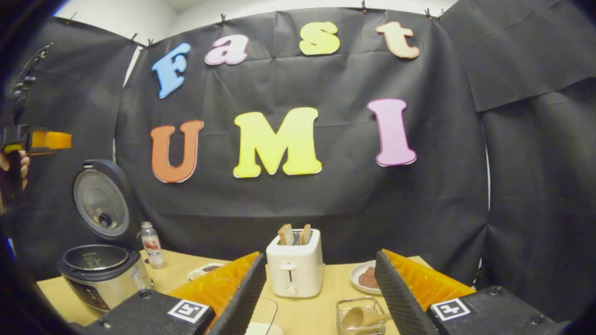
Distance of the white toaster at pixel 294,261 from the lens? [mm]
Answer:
479 mm
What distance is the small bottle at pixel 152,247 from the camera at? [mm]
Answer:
610 mm
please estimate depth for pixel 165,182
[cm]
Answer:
88.8 cm
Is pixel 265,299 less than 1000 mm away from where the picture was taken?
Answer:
yes
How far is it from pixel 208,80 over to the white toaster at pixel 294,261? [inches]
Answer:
38.1 in
